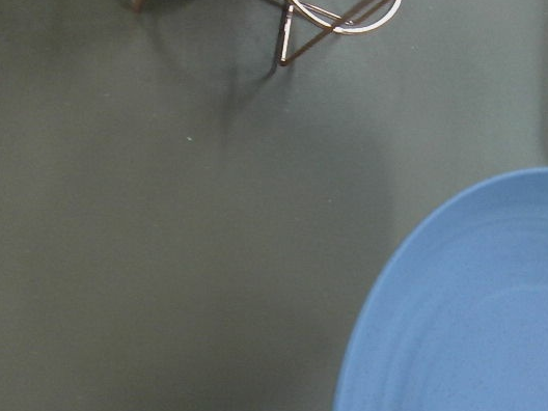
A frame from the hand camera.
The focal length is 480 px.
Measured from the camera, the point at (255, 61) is 294 mm away.
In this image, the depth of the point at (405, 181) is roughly 335 mm.
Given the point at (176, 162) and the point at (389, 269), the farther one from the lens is the point at (176, 162).
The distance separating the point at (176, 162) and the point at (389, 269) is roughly 138 mm.
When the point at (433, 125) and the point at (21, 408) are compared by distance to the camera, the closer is the point at (21, 408).
